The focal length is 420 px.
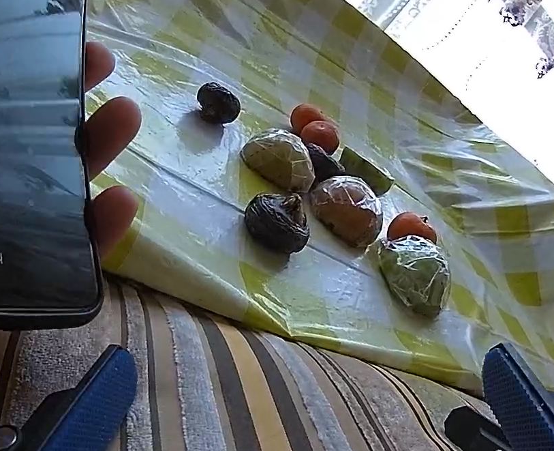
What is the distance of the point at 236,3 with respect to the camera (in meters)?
0.583

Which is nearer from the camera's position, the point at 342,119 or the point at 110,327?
the point at 110,327

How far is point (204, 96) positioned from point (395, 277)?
0.198m

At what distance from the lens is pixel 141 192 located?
19.4 centimetres

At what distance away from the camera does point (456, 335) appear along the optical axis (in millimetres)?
305

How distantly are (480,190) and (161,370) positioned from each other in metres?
0.644

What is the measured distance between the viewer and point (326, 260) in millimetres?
273

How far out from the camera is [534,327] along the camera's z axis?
48.4cm

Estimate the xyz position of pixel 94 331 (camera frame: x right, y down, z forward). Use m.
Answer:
(-0.061, 0.035, 0.128)

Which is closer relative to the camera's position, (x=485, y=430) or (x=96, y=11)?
(x=485, y=430)

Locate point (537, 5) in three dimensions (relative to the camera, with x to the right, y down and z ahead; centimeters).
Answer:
(57.2, -50.1, 71.7)

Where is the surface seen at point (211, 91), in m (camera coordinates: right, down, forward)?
(-0.051, -0.102, 0.309)

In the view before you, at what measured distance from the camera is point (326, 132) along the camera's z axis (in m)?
0.396

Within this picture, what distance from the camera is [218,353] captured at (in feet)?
0.505

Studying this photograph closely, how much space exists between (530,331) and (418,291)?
29.9cm

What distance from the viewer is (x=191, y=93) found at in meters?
0.345

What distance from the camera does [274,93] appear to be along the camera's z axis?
520 millimetres

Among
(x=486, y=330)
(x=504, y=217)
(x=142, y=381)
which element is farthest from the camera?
(x=504, y=217)

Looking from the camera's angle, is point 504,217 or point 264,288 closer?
point 264,288

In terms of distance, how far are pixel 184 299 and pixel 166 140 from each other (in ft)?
0.411

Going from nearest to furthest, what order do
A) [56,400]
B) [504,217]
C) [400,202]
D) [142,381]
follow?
[56,400] < [142,381] < [400,202] < [504,217]

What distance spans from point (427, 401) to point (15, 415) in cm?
19.6

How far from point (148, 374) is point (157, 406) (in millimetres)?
13
